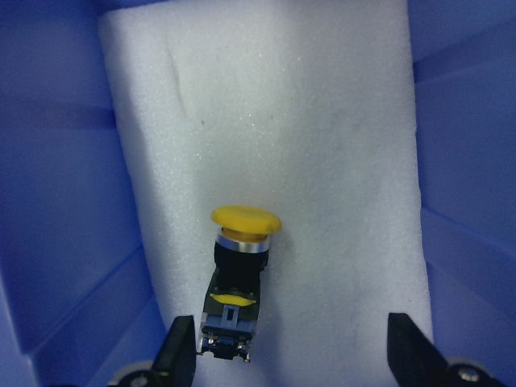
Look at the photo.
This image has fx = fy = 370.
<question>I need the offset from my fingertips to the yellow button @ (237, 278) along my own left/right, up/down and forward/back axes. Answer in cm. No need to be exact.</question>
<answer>2 centimeters to the left, 1 centimeter up, 4 centimeters forward</answer>
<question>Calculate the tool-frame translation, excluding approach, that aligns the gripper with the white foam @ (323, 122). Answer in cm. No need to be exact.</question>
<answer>2 centimeters to the right; 9 centimeters up</answer>
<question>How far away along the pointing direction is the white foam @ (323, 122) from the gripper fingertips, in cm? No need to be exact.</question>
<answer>7 centimeters</answer>
